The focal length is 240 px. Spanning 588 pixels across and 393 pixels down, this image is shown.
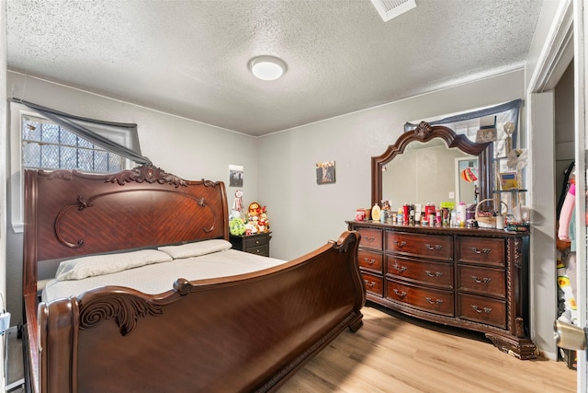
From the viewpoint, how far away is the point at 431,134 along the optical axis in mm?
2658

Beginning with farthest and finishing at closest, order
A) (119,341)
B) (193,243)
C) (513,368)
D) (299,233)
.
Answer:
(299,233), (193,243), (513,368), (119,341)

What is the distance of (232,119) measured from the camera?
3.55m

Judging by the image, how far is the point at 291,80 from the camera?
7.99 feet

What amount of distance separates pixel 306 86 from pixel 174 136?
2.02 m

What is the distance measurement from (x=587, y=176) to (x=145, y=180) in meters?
3.40

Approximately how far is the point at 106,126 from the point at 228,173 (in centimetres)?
175

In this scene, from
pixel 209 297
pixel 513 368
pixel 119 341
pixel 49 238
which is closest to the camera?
pixel 119 341

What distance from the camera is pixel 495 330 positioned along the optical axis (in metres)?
1.97

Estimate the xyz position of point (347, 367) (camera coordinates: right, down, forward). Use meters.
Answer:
(0.40, 1.28, 1.77)

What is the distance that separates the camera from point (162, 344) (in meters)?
1.03

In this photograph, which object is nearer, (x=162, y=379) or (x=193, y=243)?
(x=162, y=379)

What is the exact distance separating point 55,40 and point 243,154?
106 inches

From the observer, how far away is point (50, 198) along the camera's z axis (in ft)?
7.23

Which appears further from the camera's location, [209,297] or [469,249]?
[469,249]

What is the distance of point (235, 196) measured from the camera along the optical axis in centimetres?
408

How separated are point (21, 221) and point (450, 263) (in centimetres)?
399

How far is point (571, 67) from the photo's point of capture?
5.82 ft

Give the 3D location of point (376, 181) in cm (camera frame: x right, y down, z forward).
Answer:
(107, -19, 306)

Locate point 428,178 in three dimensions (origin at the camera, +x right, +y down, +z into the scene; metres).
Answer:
(1.55, -0.21, 2.71)

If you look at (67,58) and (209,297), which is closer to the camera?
(209,297)

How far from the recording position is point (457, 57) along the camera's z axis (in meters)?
2.06

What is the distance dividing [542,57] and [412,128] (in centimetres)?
130
